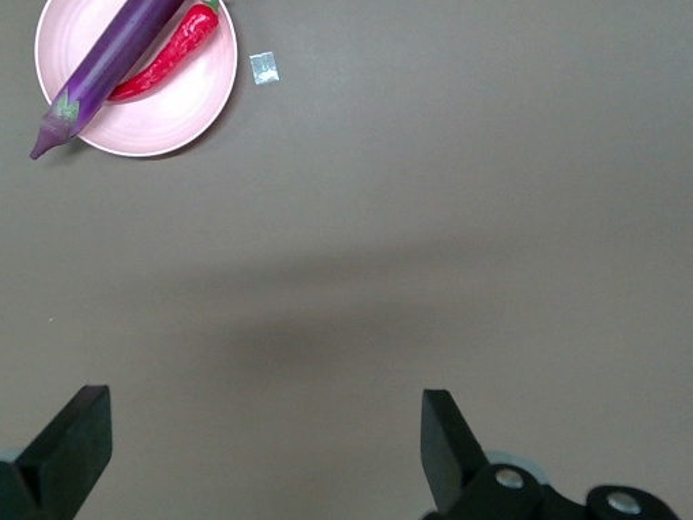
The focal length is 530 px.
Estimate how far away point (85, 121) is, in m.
0.496
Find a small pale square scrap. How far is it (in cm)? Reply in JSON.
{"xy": [263, 68], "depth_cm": 53.5}
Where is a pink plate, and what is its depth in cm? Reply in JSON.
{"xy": [169, 123], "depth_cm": 53.3}
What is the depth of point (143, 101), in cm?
53.5
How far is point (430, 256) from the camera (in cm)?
55.2
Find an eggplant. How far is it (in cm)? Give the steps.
Position in the image: (128, 37)
Endpoints: (100, 38), (134, 64)
Size in pixels = sqrt((134 - 100)^2 + (64 - 38)^2) = 43 px
True size ≈ 3.7 cm
Distance from the camera = focal length * true size / size in pixels = 530 * 3.7 / 43 = 45.6 cm
